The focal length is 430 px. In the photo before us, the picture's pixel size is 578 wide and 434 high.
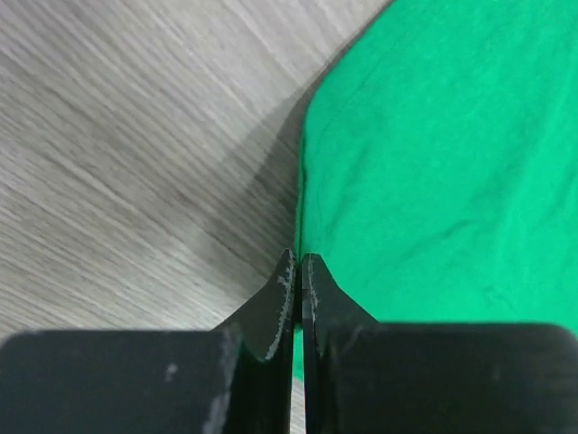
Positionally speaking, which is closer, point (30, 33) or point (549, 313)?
point (30, 33)

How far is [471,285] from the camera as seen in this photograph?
24.9cm

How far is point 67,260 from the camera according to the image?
157mm

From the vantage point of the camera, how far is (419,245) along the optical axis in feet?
0.738

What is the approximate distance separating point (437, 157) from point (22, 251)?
0.615 feet

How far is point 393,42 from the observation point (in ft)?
0.620

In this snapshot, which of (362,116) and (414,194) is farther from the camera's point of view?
(414,194)

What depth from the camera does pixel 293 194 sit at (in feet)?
0.617

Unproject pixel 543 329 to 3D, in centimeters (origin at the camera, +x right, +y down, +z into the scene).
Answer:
(2.1, 0.9, 3.4)

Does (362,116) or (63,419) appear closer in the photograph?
(63,419)

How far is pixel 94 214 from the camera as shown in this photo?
6.18 inches

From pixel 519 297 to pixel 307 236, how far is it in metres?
0.173

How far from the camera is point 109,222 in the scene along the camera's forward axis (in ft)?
0.525

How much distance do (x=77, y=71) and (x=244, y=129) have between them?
6.1 centimetres

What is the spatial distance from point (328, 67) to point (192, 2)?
60 mm

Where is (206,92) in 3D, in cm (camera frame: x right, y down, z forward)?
(-3.1, -4.7, 16.2)

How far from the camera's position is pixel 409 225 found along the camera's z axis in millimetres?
220

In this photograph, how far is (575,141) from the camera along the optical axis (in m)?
0.261

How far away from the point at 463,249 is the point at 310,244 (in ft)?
0.333

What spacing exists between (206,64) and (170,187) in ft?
0.159

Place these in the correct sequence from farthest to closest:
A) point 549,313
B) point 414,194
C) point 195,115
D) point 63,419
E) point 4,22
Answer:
1. point 549,313
2. point 414,194
3. point 195,115
4. point 4,22
5. point 63,419

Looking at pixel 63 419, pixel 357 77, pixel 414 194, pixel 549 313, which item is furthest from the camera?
pixel 549 313

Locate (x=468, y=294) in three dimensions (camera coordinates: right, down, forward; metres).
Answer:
(0.108, 0.047, 0.251)
